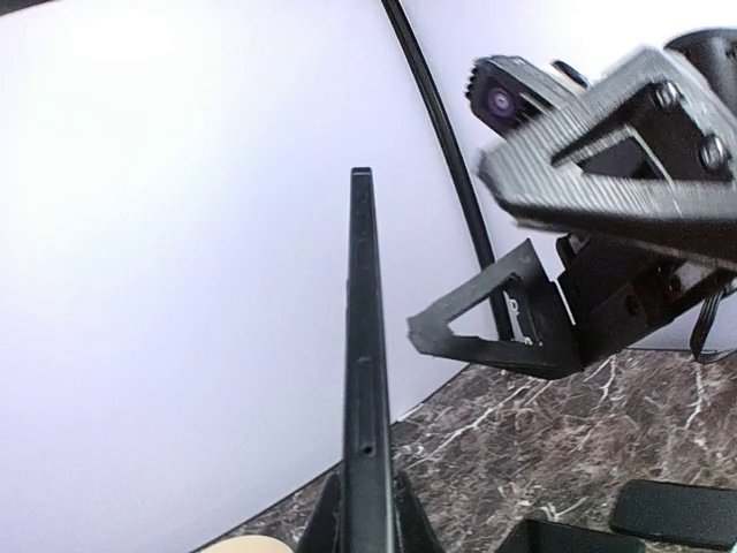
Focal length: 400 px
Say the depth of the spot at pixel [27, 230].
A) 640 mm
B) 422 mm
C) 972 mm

B)

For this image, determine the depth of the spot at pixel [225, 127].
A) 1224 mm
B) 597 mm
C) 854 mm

B)

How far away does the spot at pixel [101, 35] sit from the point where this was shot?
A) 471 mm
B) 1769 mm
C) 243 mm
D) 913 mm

A)

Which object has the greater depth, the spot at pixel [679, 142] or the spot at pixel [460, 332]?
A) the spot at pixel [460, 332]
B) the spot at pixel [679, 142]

A)

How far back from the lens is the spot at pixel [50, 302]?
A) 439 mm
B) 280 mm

A)

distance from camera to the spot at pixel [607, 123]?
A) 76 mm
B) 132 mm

A)

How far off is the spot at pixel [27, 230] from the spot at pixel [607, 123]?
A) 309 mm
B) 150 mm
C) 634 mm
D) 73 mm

C)

